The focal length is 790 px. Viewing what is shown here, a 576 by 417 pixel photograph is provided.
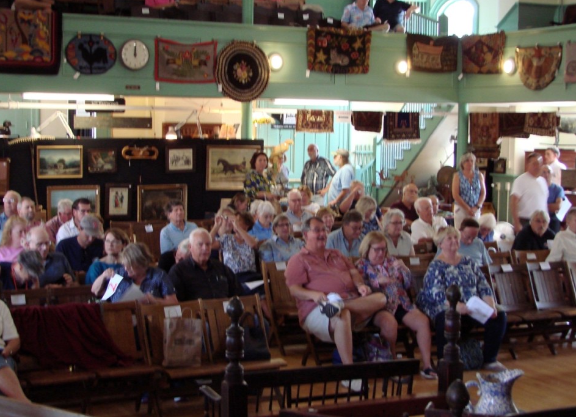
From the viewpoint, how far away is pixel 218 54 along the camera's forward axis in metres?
11.4

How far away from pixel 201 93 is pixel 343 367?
7853 mm

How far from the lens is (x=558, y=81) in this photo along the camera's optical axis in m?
11.8

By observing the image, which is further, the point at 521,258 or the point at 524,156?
the point at 524,156

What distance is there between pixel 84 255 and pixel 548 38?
7972 millimetres

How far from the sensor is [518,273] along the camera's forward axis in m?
7.91

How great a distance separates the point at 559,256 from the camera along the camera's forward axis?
840 cm

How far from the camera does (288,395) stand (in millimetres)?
4241

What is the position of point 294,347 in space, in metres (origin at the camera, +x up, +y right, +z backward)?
(-1.35, 0.07, -7.68)

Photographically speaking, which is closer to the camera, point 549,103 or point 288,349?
point 288,349

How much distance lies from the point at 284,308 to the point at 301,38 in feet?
19.0

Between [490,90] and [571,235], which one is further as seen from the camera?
[490,90]

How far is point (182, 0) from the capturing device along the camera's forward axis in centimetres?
1349

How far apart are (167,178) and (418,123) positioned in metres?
4.33

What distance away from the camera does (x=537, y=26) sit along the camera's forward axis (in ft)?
45.4

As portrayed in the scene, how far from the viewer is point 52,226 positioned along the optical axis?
8.69m

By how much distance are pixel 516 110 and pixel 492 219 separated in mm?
6184

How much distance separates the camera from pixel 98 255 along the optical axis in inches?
293

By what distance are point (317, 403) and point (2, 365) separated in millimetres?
2391

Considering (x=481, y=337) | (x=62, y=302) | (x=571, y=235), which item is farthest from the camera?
(x=571, y=235)

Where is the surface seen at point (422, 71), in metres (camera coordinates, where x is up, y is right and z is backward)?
(2.23, 2.18, -12.84)

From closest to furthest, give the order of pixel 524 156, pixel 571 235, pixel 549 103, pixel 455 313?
1. pixel 455 313
2. pixel 571 235
3. pixel 549 103
4. pixel 524 156

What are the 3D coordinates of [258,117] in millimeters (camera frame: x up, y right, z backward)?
(1782, -572, -15383)
